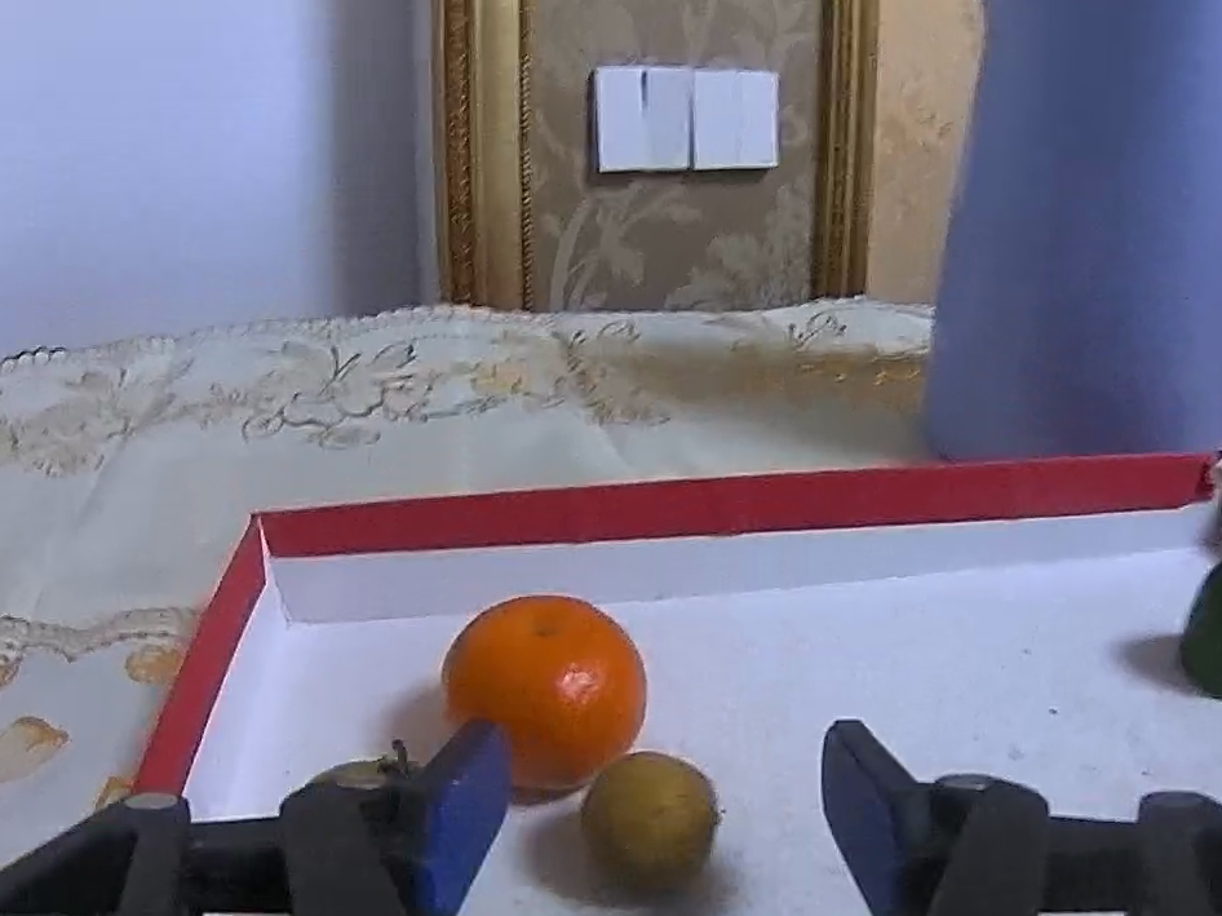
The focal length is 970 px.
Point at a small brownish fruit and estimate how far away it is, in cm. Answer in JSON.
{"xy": [650, 822], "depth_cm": 16.8}
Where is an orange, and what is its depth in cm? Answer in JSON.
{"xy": [547, 693], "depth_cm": 19.0}
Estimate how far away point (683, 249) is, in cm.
85.3
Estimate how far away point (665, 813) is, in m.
0.169
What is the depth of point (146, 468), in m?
0.347
